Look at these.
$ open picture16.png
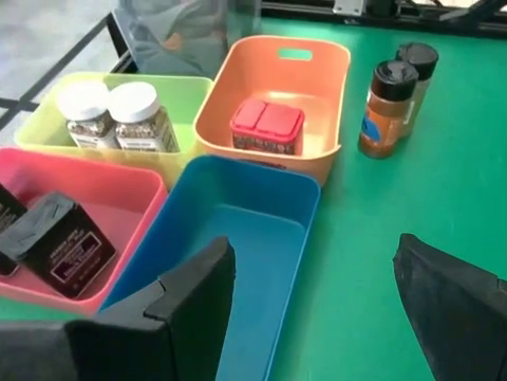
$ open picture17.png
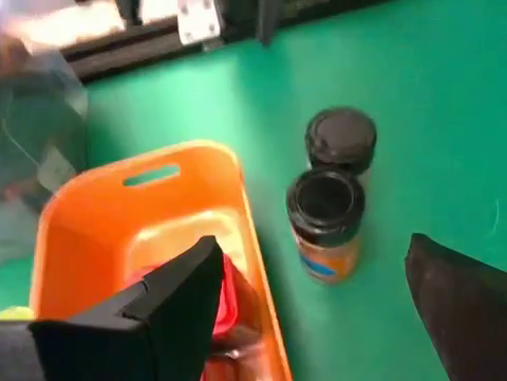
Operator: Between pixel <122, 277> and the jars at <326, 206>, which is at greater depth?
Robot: pixel <122, 277>
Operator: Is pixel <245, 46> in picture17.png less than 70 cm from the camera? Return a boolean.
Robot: true
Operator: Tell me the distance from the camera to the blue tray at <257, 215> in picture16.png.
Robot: 37.0 cm
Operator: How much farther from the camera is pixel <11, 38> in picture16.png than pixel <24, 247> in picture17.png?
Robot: 240.9 cm
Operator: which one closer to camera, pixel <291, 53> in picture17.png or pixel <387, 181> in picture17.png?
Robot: pixel <387, 181> in picture17.png
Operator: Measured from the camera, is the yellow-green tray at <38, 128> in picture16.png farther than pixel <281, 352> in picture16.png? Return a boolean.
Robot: true
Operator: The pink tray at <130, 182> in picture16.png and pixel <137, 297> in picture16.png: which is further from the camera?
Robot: the pink tray at <130, 182> in picture16.png
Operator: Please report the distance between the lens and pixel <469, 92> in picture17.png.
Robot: 33.3 cm
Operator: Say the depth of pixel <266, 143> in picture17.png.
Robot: 35.5 cm
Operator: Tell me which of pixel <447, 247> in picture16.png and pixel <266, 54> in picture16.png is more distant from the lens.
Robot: pixel <266, 54> in picture16.png
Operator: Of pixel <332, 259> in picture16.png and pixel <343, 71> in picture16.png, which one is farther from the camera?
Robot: pixel <343, 71> in picture16.png
